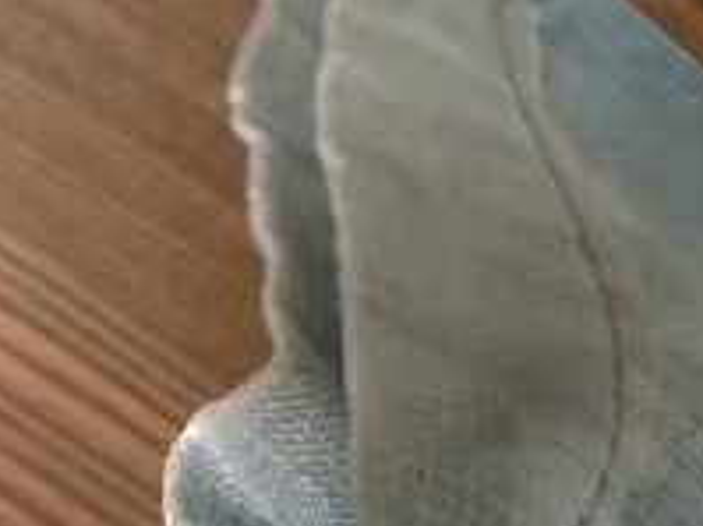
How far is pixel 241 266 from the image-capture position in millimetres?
259

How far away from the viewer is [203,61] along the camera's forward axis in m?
0.247

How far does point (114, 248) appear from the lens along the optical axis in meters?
0.256

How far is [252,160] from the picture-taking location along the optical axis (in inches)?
9.51

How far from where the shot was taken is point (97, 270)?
257mm

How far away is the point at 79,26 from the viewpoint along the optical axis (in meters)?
0.243

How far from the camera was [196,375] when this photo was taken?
0.266 m
